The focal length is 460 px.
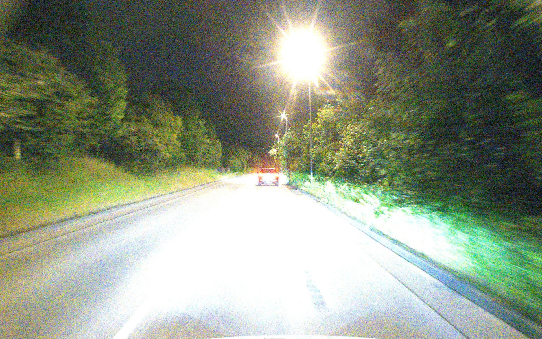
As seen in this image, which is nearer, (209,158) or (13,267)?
(13,267)

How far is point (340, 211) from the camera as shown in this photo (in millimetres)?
15223

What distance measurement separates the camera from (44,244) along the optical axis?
29.4ft

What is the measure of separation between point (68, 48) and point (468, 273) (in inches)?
630

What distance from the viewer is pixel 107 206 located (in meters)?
15.1

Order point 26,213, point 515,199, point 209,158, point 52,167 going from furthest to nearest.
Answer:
1. point 209,158
2. point 52,167
3. point 26,213
4. point 515,199

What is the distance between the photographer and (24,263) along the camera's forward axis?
7.19 m

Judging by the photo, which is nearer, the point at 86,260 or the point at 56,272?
the point at 56,272

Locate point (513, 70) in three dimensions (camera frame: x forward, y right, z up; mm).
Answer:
(6655, 3484, 1341)

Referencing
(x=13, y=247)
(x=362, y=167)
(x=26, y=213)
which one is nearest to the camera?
(x=13, y=247)

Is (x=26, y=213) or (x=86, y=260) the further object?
(x=26, y=213)

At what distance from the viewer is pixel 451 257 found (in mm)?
6452

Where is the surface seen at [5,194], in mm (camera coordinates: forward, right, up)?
(9856, -5829, -564)

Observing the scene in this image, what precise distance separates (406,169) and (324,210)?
914 centimetres

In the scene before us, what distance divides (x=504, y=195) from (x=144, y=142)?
20.8 meters

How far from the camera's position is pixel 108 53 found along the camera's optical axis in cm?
1858

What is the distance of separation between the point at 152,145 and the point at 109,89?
267 inches

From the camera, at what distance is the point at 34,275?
20.9 ft

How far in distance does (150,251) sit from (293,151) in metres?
30.9

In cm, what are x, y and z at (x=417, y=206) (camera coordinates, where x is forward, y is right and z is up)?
(886, 277, -73)

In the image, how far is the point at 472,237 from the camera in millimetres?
6203

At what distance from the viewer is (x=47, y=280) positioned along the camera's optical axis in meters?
6.11

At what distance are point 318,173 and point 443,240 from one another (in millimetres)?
17958
